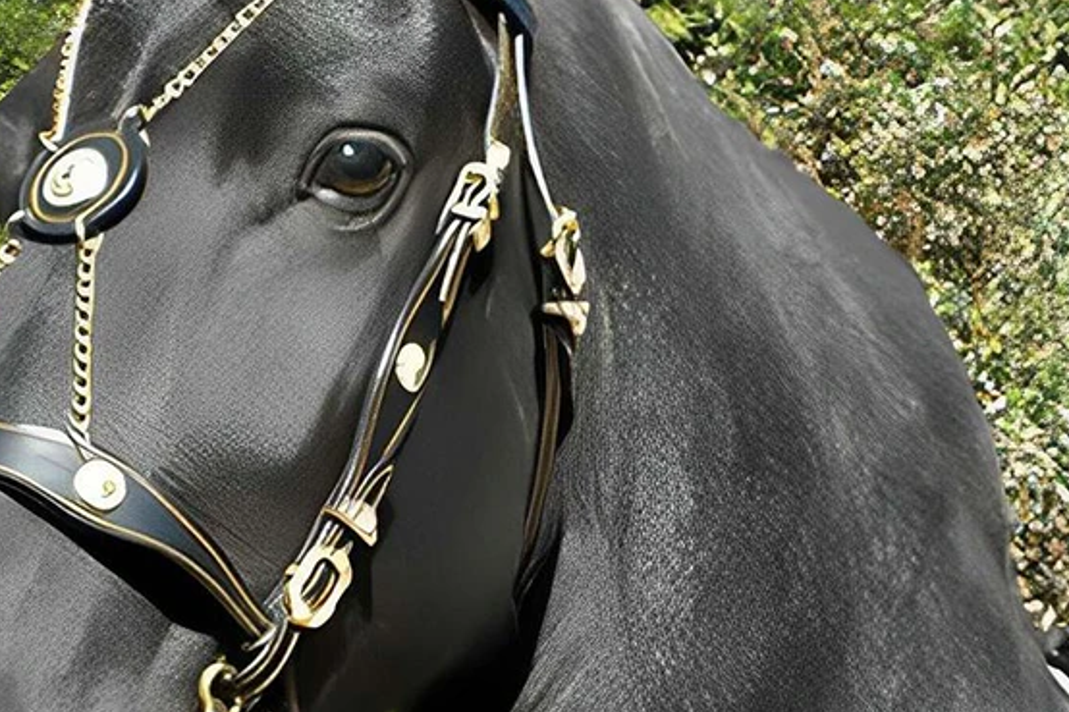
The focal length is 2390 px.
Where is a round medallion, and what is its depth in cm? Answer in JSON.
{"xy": [85, 184], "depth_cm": 111.1}
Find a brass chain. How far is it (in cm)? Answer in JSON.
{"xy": [83, 342], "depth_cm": 108.9}
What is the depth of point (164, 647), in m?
1.095
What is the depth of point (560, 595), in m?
1.252
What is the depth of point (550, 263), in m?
1.229
